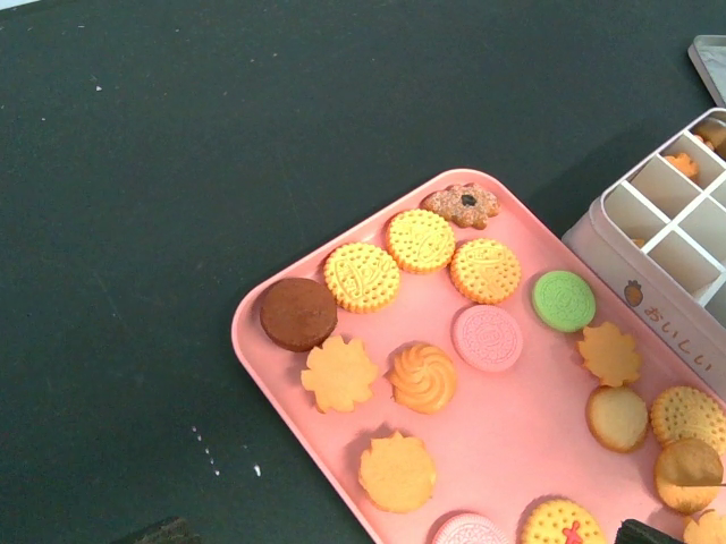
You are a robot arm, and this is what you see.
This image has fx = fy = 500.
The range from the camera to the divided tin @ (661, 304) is 30.1cm.
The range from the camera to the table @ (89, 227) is 32.2cm.
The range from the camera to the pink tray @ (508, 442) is 28.1cm.
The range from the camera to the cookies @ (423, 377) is 28.1cm.
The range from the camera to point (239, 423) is 27.6cm.
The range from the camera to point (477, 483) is 26.9cm.
